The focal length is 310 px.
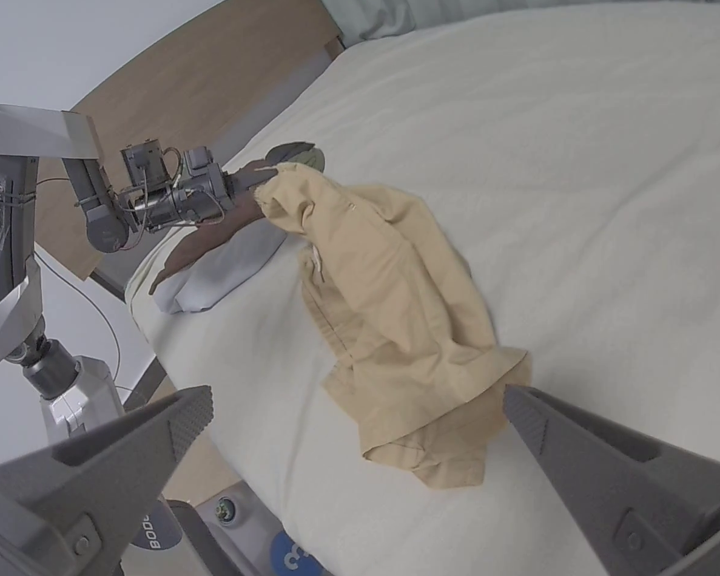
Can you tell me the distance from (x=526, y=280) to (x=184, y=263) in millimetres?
654

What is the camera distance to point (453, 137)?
525mm

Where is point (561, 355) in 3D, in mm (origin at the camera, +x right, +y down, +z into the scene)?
(193, 71, 275)

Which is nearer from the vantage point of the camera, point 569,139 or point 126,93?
point 569,139

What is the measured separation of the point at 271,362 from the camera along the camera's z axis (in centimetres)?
44.5

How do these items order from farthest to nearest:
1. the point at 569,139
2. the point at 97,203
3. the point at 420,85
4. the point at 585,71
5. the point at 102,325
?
1. the point at 102,325
2. the point at 420,85
3. the point at 585,71
4. the point at 569,139
5. the point at 97,203

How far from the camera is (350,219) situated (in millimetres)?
379

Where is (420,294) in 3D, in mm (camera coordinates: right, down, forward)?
(55, 6, 288)

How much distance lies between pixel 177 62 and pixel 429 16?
1.006 meters

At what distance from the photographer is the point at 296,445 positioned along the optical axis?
0.359 meters

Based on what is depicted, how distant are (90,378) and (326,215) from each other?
0.465 metres

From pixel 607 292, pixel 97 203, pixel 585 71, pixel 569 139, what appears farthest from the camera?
pixel 585 71

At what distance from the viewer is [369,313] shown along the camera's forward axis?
35.2cm

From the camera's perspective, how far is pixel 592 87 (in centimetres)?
42.5

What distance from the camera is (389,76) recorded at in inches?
32.34

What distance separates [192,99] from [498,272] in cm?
109.8

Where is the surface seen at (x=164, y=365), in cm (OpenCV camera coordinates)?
(-38.4, 16.5, 56.4)

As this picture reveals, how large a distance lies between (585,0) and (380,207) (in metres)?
1.119

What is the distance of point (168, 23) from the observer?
767 millimetres

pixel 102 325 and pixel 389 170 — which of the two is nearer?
pixel 389 170

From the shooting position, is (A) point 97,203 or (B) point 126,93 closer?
(A) point 97,203

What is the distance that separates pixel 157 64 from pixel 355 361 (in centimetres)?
111.1

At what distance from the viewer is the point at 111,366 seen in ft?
3.272
